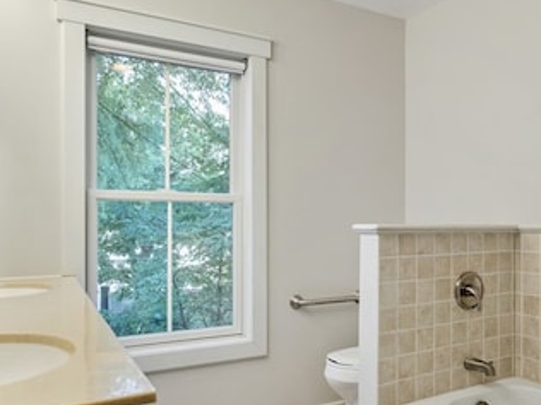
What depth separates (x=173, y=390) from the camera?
2.43 meters

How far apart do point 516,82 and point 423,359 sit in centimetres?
146

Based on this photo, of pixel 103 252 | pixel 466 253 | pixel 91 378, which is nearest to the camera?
pixel 91 378

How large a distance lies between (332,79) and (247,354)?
1626 millimetres

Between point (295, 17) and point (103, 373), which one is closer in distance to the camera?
point (103, 373)

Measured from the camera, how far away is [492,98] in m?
2.50

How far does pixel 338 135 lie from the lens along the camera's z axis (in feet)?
9.48

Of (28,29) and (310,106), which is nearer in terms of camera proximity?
(28,29)

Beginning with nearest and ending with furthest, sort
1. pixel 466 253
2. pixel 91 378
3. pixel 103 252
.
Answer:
pixel 91 378
pixel 466 253
pixel 103 252

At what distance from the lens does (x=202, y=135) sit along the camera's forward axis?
275cm

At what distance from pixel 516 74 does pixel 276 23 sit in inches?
51.1

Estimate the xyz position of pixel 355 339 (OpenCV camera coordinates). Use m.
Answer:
(0.51, 0.82, 2.83)

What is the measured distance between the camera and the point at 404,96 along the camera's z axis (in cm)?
311

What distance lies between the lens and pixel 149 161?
2.63 meters

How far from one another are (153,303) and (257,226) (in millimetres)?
655

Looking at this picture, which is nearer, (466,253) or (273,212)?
(466,253)

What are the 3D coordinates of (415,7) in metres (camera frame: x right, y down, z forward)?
(0.90, -1.18, 3.00)

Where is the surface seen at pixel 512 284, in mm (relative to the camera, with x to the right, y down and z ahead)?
(1163, 393, 2190)

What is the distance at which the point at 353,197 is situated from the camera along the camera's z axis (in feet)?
9.55

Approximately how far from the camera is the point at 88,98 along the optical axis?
99.1 inches

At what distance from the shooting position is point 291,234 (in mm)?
2734

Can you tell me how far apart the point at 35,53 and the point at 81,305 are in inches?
52.2

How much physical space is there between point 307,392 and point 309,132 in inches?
57.7
